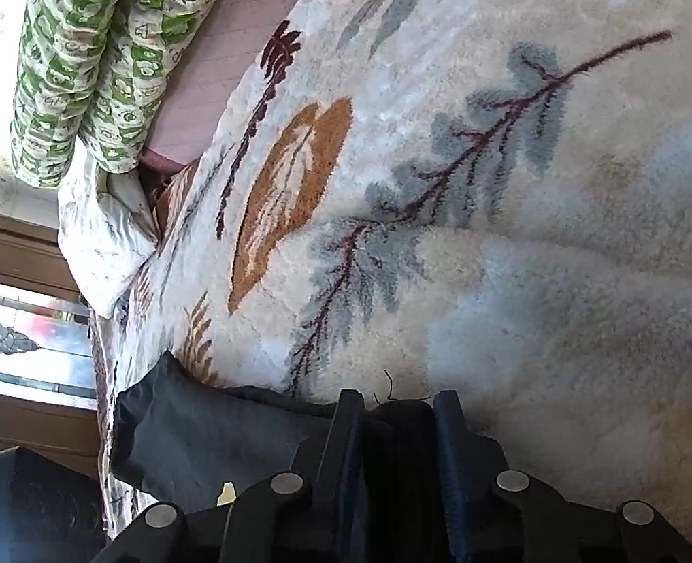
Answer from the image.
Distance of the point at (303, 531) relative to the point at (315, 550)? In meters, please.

0.005 m

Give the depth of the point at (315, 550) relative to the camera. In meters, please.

0.062 m

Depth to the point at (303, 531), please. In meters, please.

0.067 m

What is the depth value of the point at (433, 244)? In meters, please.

0.137 m

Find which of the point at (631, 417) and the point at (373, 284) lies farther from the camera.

the point at (373, 284)

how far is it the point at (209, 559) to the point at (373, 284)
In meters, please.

0.125 m

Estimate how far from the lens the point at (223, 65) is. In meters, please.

0.424 m

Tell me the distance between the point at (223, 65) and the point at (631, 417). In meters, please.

0.494 m

